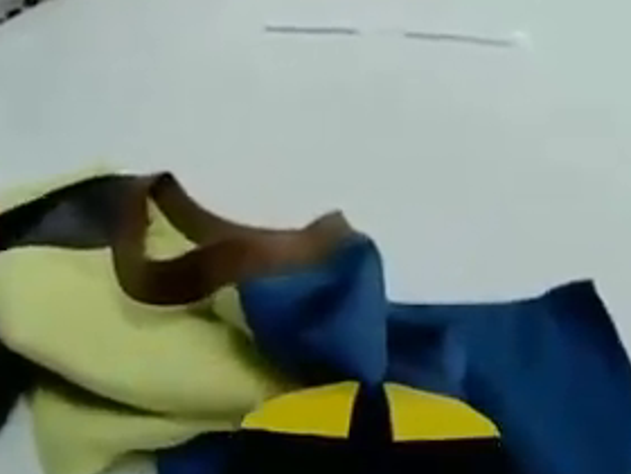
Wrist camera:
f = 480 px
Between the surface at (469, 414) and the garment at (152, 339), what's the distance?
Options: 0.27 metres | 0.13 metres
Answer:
0.13 metres
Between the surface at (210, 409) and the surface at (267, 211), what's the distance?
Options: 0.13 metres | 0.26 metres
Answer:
0.13 metres
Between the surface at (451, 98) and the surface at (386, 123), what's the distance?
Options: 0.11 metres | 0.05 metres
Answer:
0.05 metres
